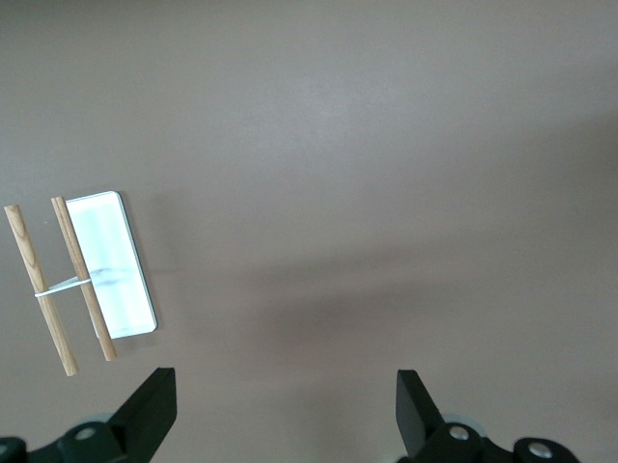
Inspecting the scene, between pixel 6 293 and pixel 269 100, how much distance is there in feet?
1.83

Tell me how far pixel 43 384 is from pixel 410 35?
2.773ft

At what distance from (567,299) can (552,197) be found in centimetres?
16.6

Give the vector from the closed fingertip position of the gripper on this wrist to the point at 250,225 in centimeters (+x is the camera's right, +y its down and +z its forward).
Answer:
(-8.7, -7.9, 42.9)

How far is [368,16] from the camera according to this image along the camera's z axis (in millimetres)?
530

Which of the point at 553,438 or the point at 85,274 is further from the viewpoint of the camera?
the point at 553,438

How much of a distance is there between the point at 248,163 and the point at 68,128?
0.954ft

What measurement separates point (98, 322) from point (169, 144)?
0.930ft

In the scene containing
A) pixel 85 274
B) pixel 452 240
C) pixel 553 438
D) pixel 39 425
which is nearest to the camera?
pixel 85 274

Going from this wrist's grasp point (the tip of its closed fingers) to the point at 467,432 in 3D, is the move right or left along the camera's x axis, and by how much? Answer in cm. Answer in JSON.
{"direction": "right", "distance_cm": 5.3}

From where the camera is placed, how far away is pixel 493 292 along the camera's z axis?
592 millimetres

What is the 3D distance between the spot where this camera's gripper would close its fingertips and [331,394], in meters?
0.52

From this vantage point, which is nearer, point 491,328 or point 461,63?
point 461,63

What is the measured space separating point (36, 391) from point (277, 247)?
1.706 feet

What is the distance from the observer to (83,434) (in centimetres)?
10.2

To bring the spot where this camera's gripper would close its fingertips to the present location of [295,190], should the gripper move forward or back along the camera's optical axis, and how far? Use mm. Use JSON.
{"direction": "forward", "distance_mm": 416}

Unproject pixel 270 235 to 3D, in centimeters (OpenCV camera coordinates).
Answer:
(-6.5, 0.0, 59.5)

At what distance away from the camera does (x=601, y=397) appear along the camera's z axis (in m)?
0.61

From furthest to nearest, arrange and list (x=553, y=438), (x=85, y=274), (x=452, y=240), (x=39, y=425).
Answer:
(x=39, y=425) → (x=553, y=438) → (x=452, y=240) → (x=85, y=274)

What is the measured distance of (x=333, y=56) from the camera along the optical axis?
0.54 meters

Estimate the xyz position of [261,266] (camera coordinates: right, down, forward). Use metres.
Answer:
(-0.082, 0.050, 0.605)

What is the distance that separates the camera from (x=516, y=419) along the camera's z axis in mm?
628

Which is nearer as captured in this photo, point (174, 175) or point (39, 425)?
point (174, 175)

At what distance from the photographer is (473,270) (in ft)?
1.93

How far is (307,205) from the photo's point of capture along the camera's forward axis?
1.913 ft

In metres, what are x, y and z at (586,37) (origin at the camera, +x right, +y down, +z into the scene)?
(0.383, -0.277, 0.518)

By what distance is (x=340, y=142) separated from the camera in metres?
0.56
